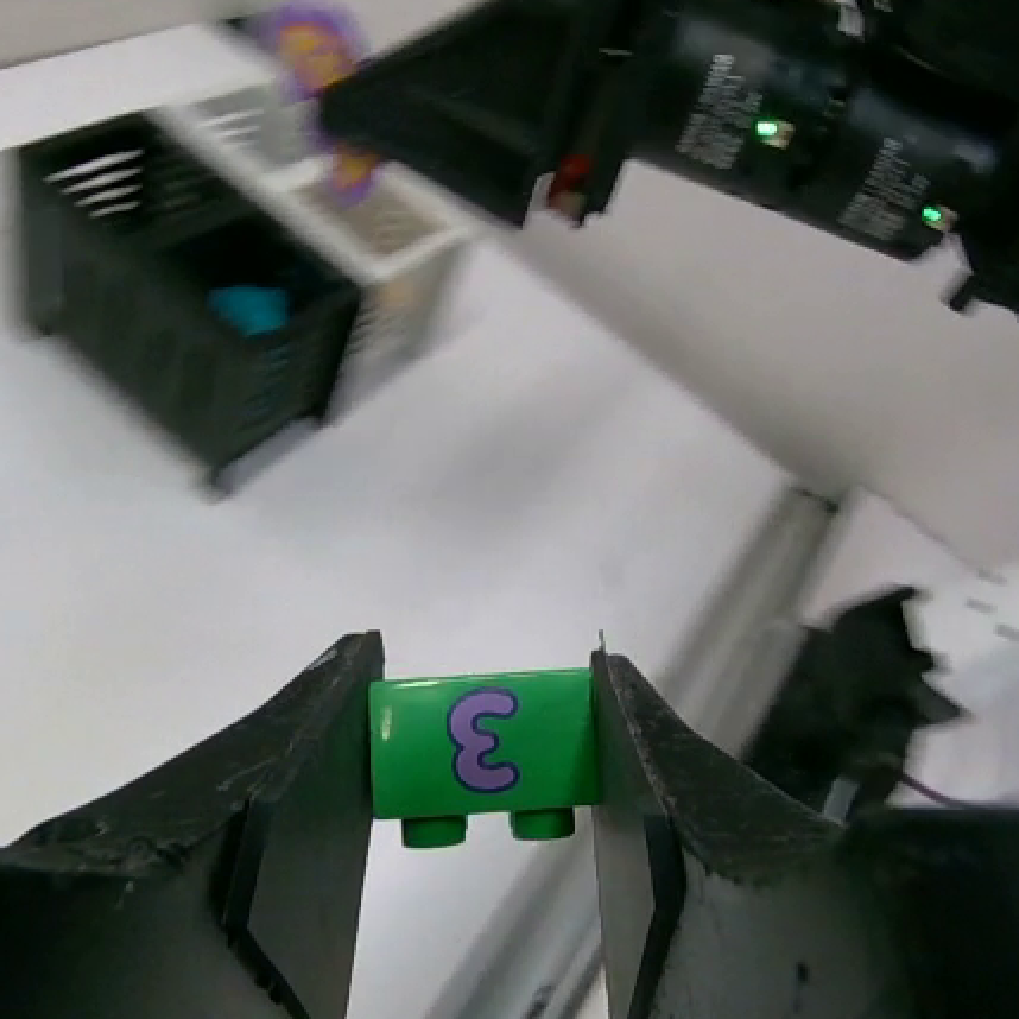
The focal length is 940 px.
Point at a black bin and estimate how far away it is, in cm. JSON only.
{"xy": [112, 255], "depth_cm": 50.6}
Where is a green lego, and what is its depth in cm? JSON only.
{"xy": [466, 744], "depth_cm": 12.7}
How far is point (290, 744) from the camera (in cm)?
9.9
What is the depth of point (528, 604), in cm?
63.4
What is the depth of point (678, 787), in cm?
8.7
